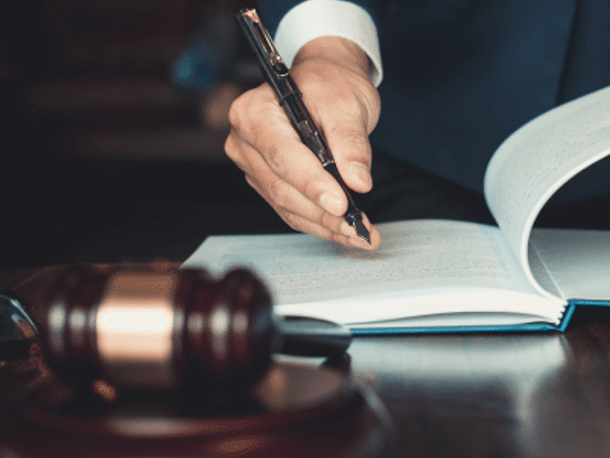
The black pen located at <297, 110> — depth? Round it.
Approximately 24in.
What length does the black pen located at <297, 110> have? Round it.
Approximately 5in.
